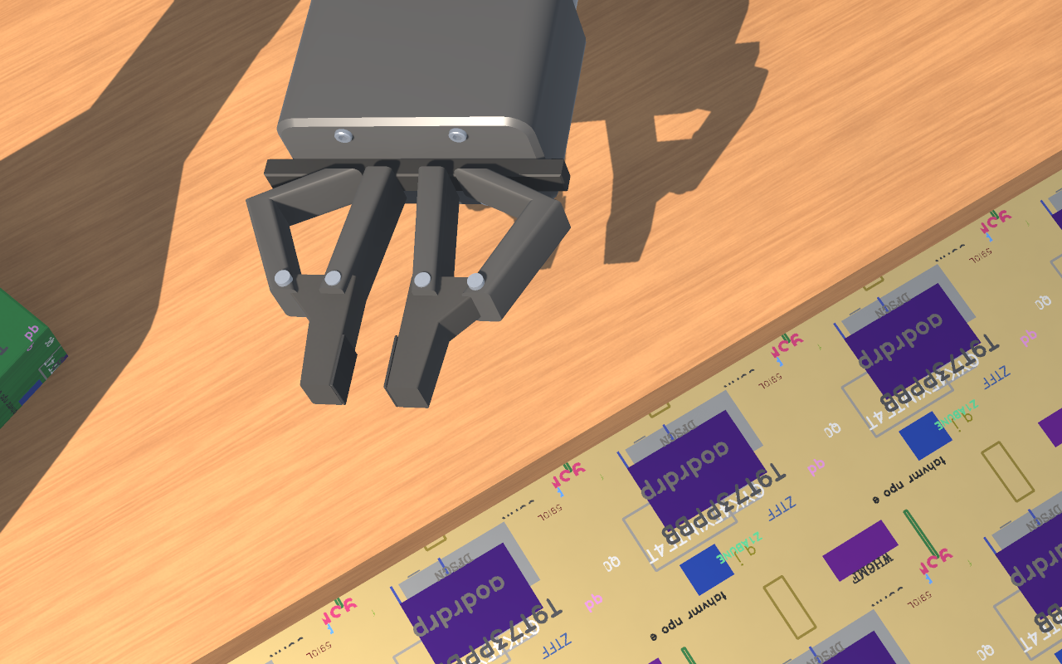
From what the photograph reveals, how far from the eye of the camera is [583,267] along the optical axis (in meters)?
0.648

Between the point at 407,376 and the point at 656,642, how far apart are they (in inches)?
42.22

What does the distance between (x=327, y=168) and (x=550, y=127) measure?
6.6cm

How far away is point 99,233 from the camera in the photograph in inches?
25.63

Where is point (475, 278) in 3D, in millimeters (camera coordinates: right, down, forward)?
(-15, -14, 527)

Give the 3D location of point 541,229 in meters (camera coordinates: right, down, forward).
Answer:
(0.003, -0.028, 0.533)

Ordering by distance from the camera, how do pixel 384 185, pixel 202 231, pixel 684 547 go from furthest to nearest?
pixel 684 547 → pixel 202 231 → pixel 384 185

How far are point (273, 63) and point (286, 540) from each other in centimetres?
16.7

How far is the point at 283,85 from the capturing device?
0.669 m

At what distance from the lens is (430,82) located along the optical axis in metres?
0.549

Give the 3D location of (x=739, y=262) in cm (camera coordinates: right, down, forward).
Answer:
(6.9, -2.3, 64.9)

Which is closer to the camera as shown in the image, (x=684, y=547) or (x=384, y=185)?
(x=384, y=185)

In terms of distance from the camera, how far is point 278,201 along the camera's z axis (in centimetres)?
56.1

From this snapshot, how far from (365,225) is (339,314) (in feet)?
0.090

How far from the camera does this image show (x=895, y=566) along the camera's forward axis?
158.0cm

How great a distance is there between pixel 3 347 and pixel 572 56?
0.197 meters

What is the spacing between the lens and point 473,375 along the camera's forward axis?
63.5 centimetres

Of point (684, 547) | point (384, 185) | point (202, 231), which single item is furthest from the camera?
point (684, 547)

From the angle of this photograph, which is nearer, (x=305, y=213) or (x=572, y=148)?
(x=305, y=213)

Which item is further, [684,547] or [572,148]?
[684,547]

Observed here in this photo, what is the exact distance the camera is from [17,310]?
0.610m

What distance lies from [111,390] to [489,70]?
177 mm

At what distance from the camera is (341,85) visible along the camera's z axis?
1.824ft
